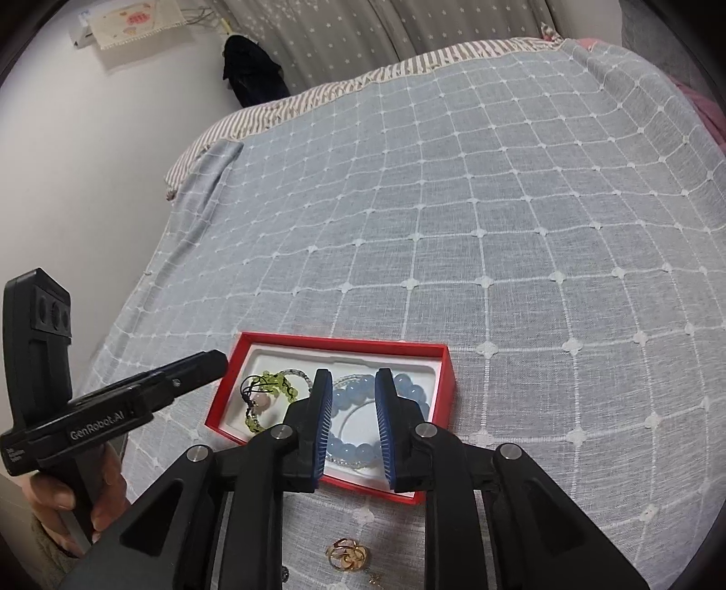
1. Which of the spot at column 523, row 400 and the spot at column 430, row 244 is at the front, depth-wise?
That's the spot at column 523, row 400.
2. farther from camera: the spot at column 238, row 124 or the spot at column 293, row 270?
I'd go with the spot at column 238, row 124.
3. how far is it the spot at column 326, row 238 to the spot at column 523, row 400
It's about 31.9 centimetres.
